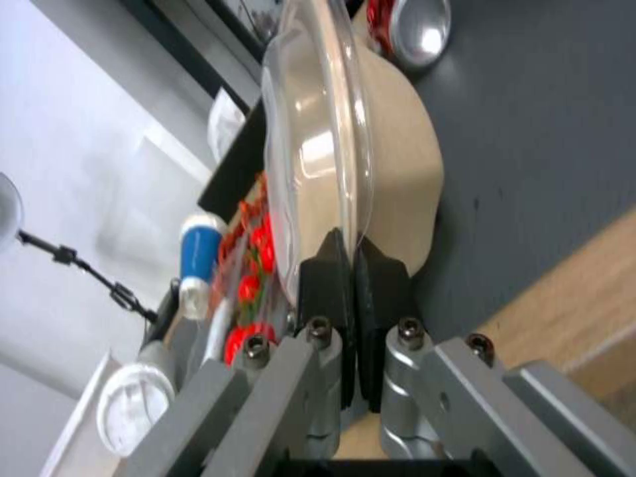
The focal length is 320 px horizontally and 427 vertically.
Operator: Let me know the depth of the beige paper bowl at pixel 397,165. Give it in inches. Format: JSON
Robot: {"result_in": 6.0}
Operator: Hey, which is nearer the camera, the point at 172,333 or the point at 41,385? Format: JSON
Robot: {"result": "point at 172,333"}
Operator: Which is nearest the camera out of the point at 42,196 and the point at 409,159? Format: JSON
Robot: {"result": "point at 409,159"}
